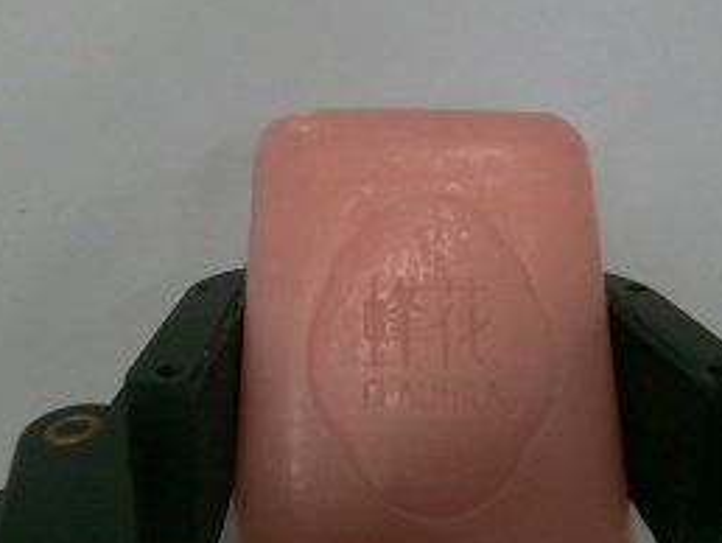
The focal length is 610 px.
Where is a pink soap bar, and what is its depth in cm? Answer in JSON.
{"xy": [429, 482], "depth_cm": 7.2}
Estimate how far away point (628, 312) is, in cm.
8.3
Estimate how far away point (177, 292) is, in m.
0.113
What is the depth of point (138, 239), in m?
0.116
